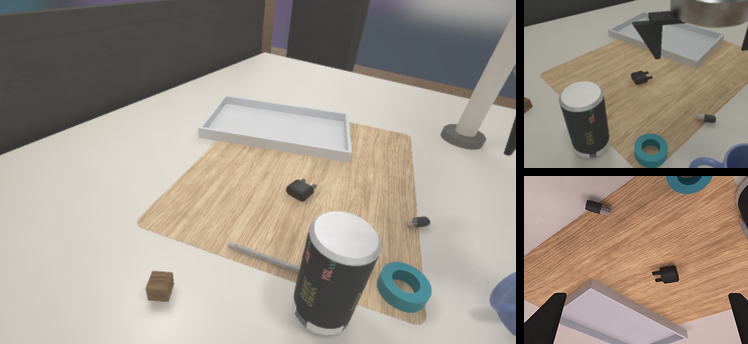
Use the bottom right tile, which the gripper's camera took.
The side-to-side move that centers the gripper on the plug at pixel (598, 207) is 69 millimeters left.
